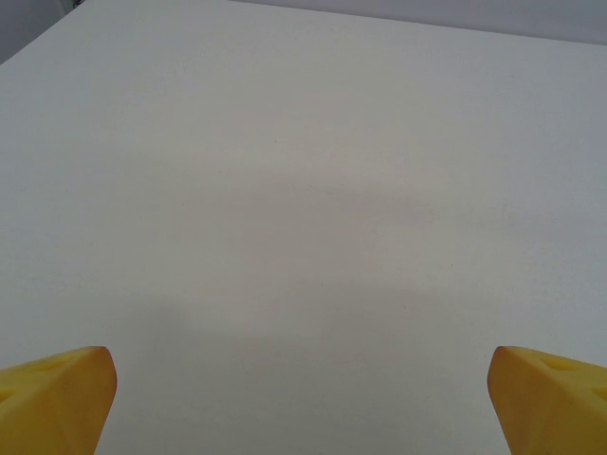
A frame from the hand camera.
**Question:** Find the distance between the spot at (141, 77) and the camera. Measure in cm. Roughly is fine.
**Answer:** 28 cm.

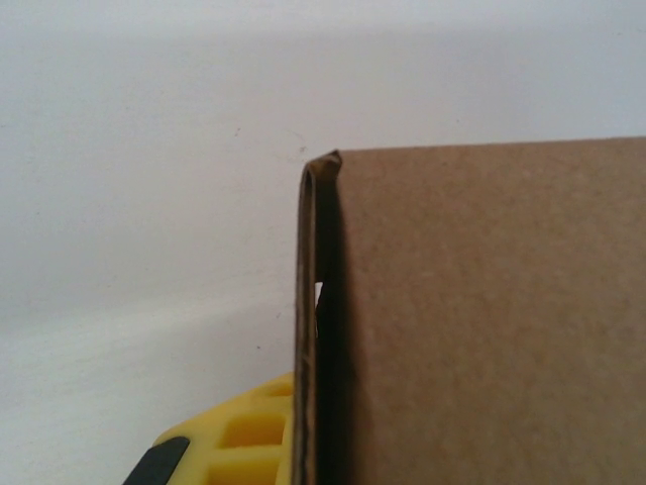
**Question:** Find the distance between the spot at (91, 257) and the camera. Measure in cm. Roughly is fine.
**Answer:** 19 cm.

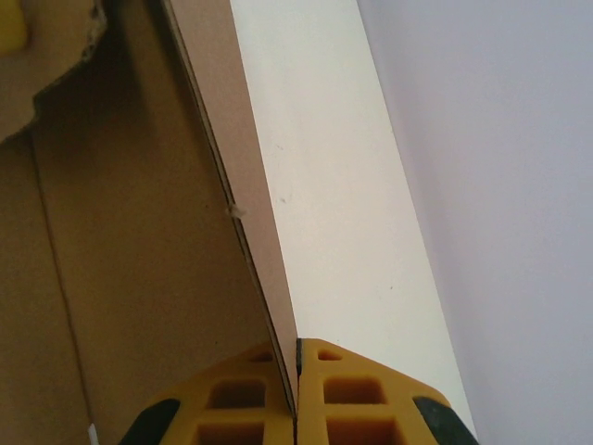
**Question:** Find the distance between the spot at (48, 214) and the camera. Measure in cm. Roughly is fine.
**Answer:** 12 cm.

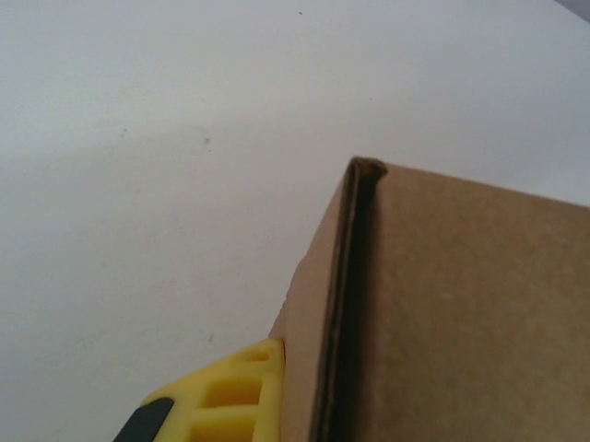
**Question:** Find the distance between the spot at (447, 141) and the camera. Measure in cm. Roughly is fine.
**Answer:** 23 cm.

